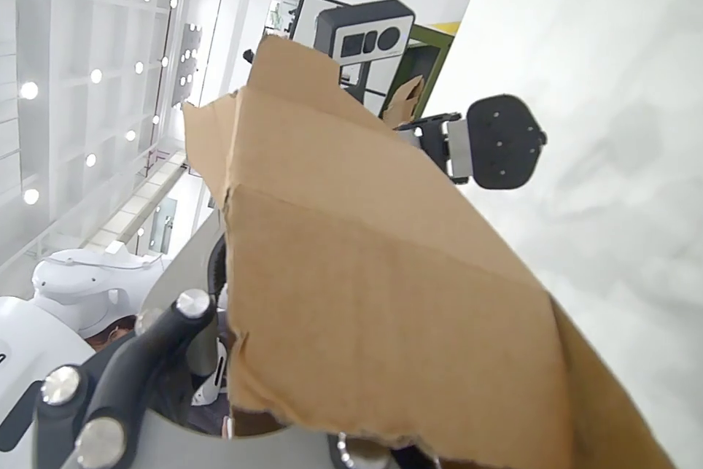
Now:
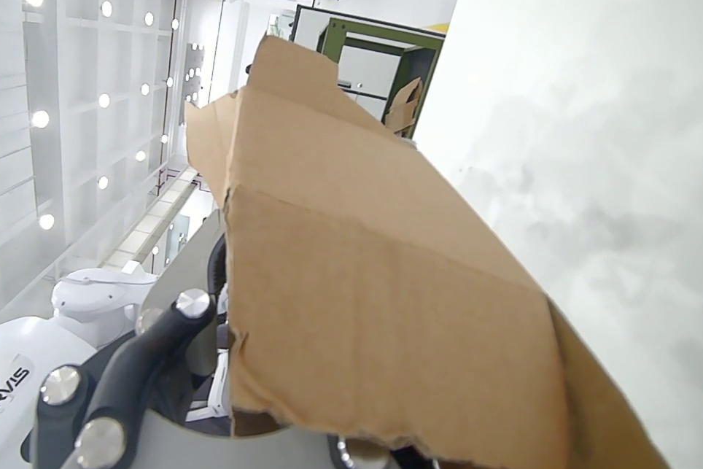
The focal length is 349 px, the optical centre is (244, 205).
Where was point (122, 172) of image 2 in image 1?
[111, 151]
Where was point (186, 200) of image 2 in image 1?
[174, 183]
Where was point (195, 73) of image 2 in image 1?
[191, 54]
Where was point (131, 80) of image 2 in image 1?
[125, 57]
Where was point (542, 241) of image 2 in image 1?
[542, 251]
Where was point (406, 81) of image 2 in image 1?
[407, 78]
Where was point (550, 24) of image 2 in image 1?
[567, 31]
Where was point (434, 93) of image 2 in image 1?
[438, 93]
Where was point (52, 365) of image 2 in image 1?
[29, 349]
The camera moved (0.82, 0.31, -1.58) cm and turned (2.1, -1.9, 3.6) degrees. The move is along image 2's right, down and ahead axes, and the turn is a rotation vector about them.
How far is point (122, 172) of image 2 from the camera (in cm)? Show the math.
Same point in image 1: (111, 151)
Lens distortion: small
Without the rotation = (111, 151) rotated by (-2.1, 1.9, -3.6) degrees = (122, 173)
Disparity in y = 173 - 172 = 1 px, too small to triangulate
Depth ≈ 686.9 cm
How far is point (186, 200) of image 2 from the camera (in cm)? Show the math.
Same point in image 1: (174, 183)
Lens distortion: small
Without the rotation = (174, 183) rotated by (-2.1, 1.9, -3.6) degrees = (185, 200)
Disparity in x = 185 - 186 = -1 px, too small to triangulate
Depth ≈ 705.1 cm
